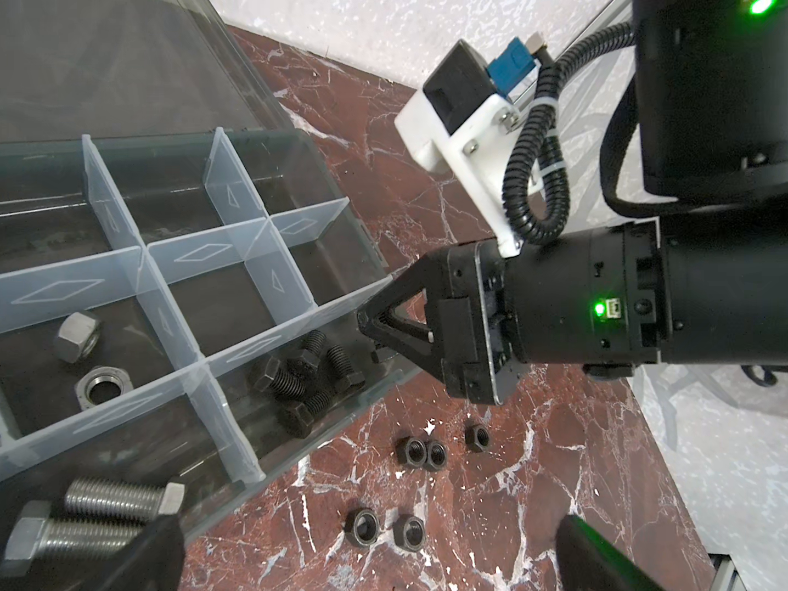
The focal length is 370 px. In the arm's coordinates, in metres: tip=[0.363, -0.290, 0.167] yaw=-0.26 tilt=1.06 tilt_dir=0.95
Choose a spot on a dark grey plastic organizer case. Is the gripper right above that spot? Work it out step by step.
Dark grey plastic organizer case: at (201, 236)
Going straight down, the gripper lands at: (224, 541)
Error right in the image ~ -0.051 m
Error up in the image ~ 0.141 m
Image right, in the arm's axes = (cos(yaw), sin(yaw)) = (cos(-0.26), sin(-0.26)) = (0.966, -0.257)
Image up, in the arm's axes = (-sin(yaw), cos(yaw)) = (0.257, 0.966)
Move = error right * image right + error up * image up = -0.051 * (0.966, -0.257) + 0.141 * (0.257, 0.966) = (-0.013, 0.149) m
New position = tip + move = (0.363, -0.290) + (-0.013, 0.149) = (0.350, -0.141) m
Distance to move = sqrt((-0.013)**2 + 0.149**2) = 0.150 m
Lined up (within 0.02 m)? 0.150 >= 0.02, so no
